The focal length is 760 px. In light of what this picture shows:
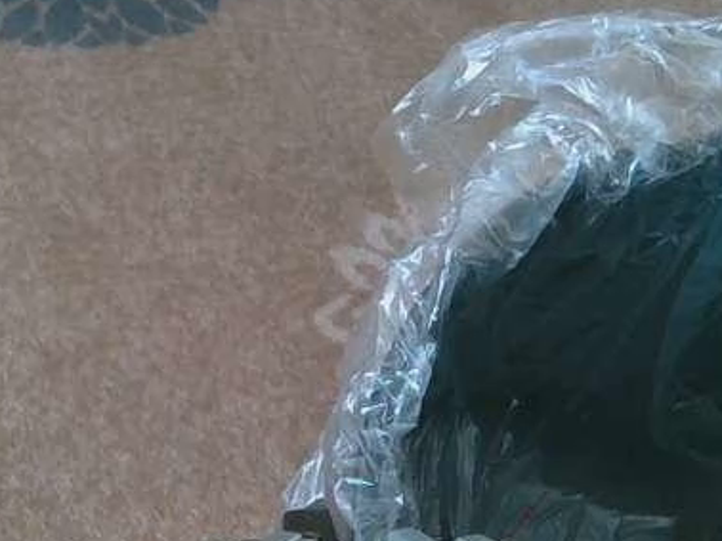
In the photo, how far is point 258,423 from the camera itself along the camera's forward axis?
488 millimetres

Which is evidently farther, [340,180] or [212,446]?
[340,180]

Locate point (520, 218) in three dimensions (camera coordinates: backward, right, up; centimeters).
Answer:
(-19.1, 3.9, 1.2)

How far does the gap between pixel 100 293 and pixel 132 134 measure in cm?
14.5

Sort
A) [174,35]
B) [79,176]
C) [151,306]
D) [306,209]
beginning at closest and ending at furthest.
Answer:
[151,306]
[79,176]
[306,209]
[174,35]

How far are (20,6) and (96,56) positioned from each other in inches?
3.08

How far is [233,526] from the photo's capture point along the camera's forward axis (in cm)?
44.6

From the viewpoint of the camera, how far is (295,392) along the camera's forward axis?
50.8 cm

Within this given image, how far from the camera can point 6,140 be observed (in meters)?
0.55

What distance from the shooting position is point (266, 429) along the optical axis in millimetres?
487

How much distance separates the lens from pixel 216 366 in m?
0.50

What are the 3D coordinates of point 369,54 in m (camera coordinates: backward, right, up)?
(-0.716, 0.006, 0.196)

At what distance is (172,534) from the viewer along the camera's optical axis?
0.43 meters

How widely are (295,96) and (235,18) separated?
0.324 ft

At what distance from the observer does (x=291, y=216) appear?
1.929ft

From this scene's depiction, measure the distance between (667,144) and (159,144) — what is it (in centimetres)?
45.7

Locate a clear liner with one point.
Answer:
(535, 90)

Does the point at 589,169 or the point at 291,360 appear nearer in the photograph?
the point at 589,169
